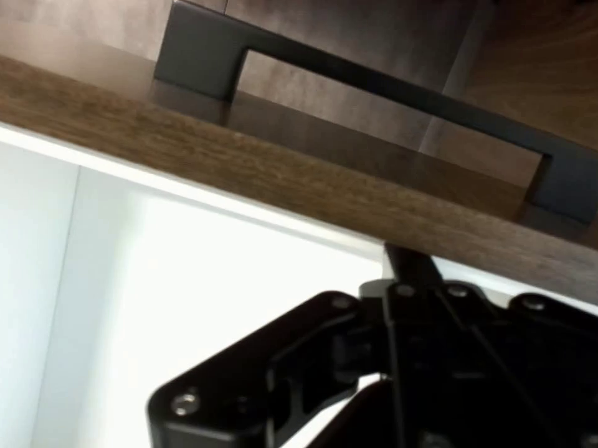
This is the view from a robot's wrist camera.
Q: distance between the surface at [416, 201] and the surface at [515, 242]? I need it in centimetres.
3.5 centimetres
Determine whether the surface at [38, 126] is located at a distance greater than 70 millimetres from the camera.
yes
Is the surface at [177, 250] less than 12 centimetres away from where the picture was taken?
no
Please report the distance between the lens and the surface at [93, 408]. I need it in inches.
12.2 inches
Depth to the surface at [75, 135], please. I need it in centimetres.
14.1 centimetres
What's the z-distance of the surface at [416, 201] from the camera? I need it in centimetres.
14.2 centimetres
